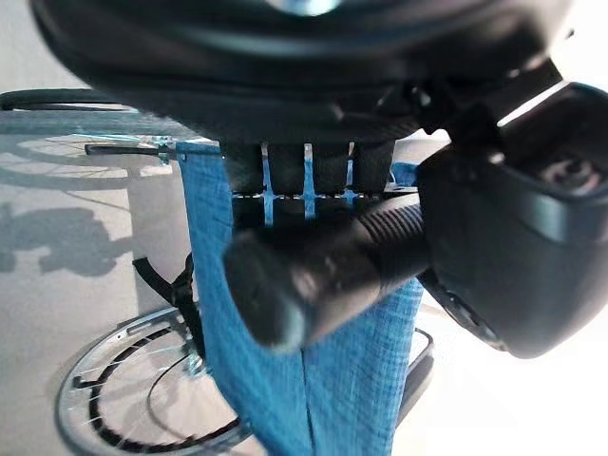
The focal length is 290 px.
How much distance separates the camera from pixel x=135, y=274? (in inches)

30 inches

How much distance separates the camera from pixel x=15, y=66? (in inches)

21 inches

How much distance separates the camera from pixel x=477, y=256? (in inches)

3 inches

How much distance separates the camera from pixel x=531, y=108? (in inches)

2 inches

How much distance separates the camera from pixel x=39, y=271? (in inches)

25 inches

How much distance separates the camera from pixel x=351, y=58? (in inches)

2 inches

